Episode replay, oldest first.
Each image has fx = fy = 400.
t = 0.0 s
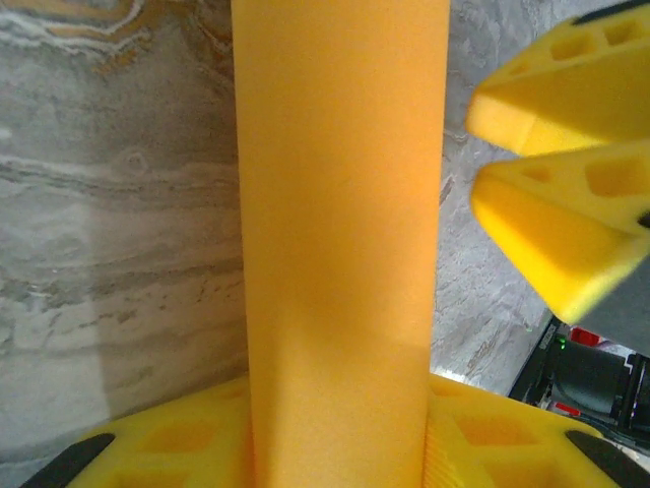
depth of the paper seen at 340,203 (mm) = 50
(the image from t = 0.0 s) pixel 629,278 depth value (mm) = 77
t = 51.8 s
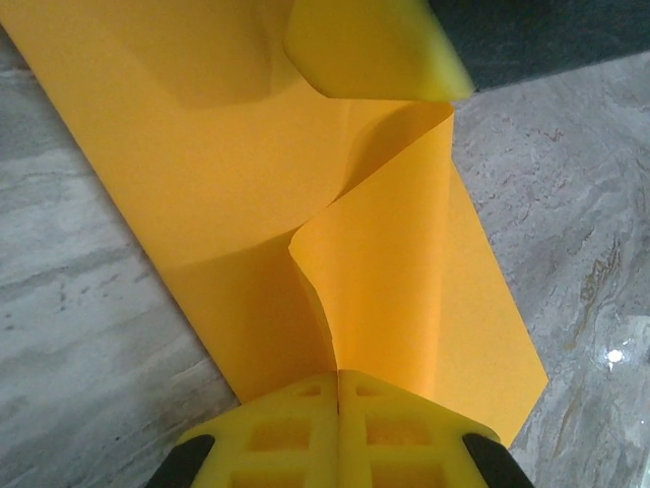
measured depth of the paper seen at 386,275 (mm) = 107
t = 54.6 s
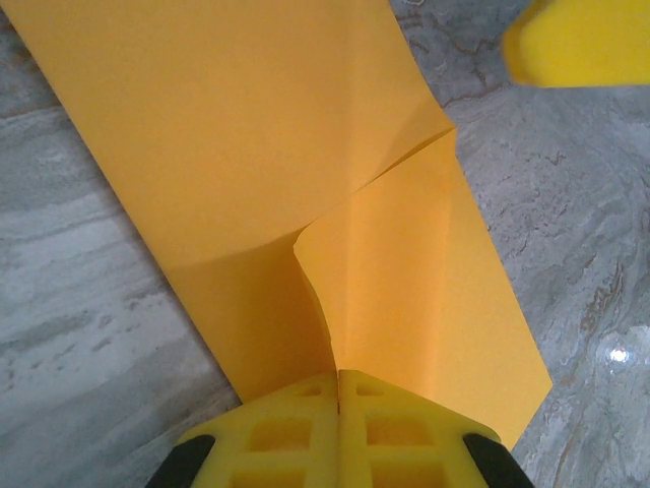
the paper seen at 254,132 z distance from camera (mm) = 91
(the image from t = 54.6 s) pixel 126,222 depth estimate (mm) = 76
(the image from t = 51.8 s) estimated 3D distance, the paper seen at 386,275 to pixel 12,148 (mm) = 83
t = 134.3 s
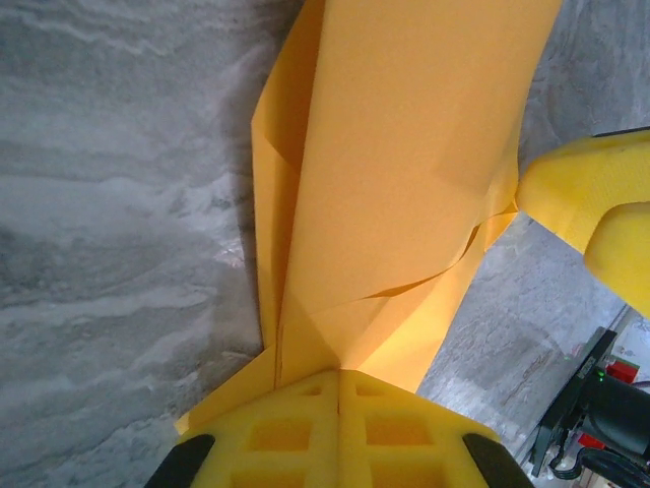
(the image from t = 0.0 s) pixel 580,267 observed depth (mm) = 82
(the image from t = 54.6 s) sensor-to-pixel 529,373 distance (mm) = 139
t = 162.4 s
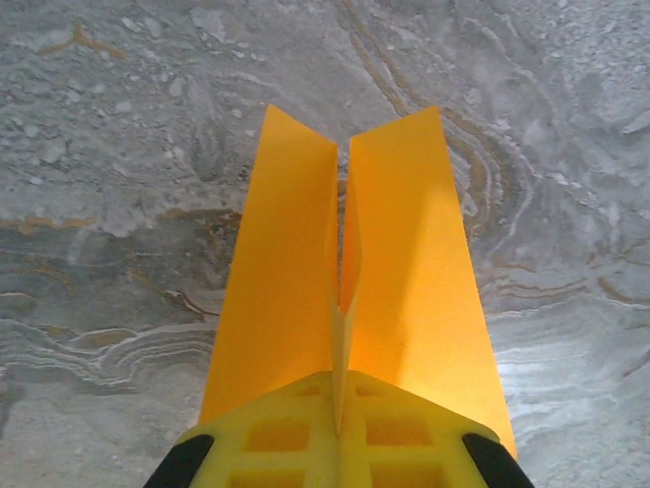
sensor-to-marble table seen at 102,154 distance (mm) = 113
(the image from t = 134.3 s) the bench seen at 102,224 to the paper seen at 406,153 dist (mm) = 53
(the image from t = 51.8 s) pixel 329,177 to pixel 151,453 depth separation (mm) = 27
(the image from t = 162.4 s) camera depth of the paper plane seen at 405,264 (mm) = 103
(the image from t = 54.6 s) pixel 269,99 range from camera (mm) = 94
